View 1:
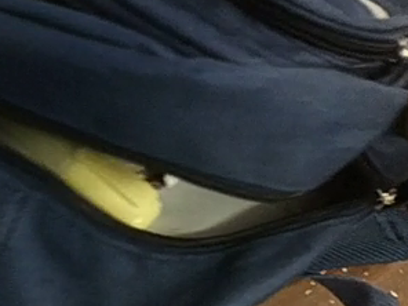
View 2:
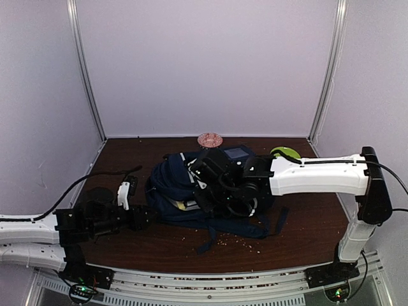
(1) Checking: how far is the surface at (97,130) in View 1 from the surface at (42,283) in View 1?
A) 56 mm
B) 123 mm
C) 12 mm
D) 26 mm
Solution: A) 56 mm
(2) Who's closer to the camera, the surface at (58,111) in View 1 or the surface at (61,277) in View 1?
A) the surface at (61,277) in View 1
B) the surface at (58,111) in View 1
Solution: B) the surface at (58,111) in View 1
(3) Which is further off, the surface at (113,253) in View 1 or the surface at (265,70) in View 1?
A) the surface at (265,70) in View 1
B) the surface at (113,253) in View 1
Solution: B) the surface at (113,253) in View 1
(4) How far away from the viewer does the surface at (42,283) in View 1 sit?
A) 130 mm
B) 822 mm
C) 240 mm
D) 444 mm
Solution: A) 130 mm
